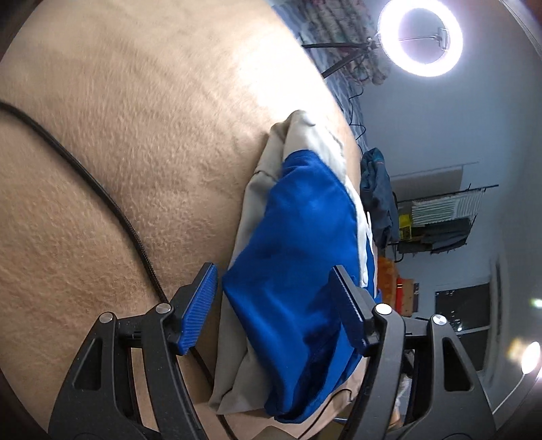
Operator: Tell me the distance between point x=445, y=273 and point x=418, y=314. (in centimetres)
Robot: 77.0 cm
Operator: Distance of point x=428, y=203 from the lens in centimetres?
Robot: 172.8 cm
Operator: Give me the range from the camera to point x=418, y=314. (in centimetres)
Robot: 238.3 cm
